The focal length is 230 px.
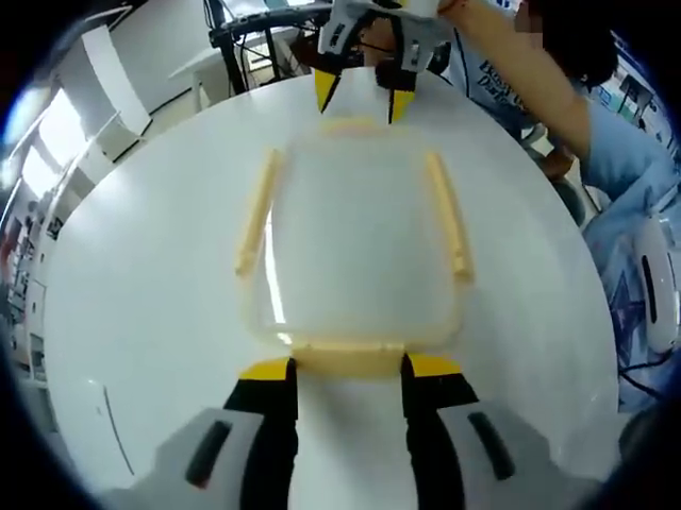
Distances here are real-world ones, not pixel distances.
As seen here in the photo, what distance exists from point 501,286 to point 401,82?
0.648 ft

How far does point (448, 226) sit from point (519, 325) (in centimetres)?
9.3

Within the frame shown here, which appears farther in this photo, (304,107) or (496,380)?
(304,107)

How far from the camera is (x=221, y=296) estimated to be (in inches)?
5.52

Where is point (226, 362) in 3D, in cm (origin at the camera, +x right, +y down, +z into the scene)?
(-7.9, 7.2, 12.0)

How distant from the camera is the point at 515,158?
19.0 cm

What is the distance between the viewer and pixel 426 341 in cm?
12.2

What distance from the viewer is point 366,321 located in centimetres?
13.0

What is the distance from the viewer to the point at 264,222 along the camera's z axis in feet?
0.540

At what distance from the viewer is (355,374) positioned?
0.117 metres

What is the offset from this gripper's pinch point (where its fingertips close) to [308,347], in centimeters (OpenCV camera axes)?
(-2.0, 0.6, 0.0)

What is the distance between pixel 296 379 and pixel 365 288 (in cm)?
6.9

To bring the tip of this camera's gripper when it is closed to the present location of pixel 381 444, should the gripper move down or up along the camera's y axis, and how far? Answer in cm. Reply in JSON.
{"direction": "down", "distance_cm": 6.2}

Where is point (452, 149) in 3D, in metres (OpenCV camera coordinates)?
(0.109, -0.107, 0.193)

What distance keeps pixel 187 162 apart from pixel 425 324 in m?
0.310

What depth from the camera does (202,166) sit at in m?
0.207

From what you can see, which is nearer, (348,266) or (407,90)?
(348,266)

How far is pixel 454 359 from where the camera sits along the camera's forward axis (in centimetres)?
11.5

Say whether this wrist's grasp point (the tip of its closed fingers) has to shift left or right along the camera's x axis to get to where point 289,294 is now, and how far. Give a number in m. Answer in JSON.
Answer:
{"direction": "left", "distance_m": 0.033}

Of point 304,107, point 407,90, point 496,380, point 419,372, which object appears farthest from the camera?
point 304,107

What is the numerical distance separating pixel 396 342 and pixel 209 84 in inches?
107.18

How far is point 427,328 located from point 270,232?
0.127m

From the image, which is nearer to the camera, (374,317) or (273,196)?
(374,317)

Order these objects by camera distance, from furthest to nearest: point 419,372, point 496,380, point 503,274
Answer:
point 503,274 → point 496,380 → point 419,372

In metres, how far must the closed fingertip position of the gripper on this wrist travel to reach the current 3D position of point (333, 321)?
0.013

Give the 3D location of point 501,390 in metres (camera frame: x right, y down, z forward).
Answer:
(0.103, 0.091, 0.101)

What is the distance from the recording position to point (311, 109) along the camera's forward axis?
0.236 meters
